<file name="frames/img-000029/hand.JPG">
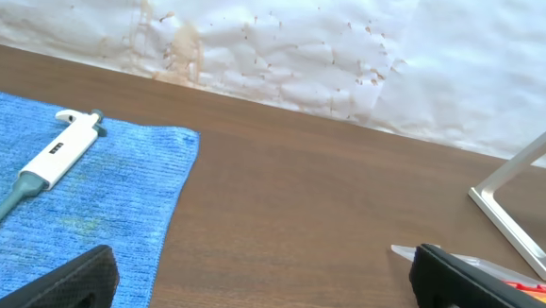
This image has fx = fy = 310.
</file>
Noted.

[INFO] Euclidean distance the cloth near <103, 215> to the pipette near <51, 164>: 7.7 centimeters.
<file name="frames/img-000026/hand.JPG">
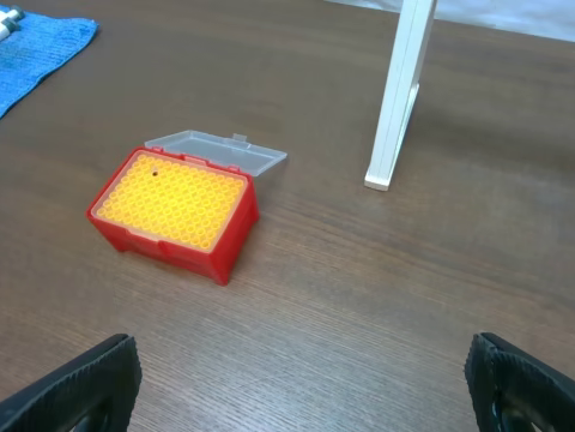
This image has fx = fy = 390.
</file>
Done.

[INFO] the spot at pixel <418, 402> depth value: 28.9 centimeters.
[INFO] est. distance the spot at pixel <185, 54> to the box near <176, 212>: 31.6 centimeters.
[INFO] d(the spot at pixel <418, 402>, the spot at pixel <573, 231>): 22.5 centimeters.
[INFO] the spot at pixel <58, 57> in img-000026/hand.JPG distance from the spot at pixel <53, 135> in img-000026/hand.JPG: 15.6 centimeters.
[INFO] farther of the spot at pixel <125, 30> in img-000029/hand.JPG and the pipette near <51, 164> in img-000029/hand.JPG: The spot at pixel <125, 30> in img-000029/hand.JPG.
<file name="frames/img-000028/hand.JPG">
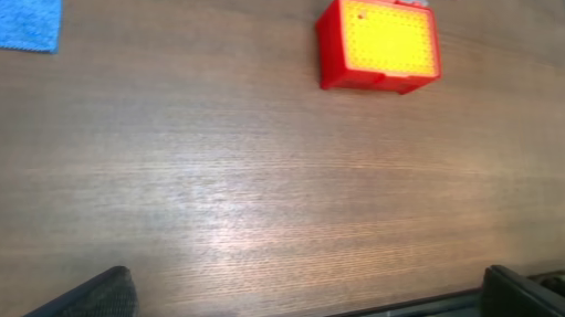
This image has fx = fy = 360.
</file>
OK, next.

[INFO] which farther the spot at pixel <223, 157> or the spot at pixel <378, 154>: The spot at pixel <378, 154>.
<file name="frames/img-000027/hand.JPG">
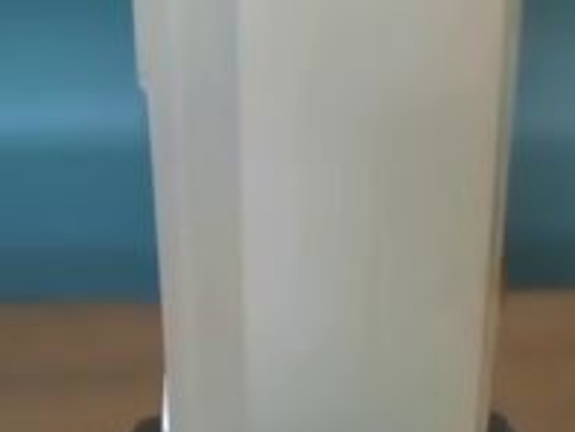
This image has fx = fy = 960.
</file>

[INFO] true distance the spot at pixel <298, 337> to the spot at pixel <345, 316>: 0.3 centimeters.
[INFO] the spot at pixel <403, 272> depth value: 6.1 centimeters.
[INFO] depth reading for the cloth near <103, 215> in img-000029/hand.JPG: 28.6 centimeters.
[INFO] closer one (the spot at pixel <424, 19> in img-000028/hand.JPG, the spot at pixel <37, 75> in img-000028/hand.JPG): The spot at pixel <37, 75> in img-000028/hand.JPG.
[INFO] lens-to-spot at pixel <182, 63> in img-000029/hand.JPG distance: 56.2 centimeters.
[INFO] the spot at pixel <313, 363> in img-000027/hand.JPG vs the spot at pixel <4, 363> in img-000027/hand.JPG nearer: The spot at pixel <313, 363> in img-000027/hand.JPG.
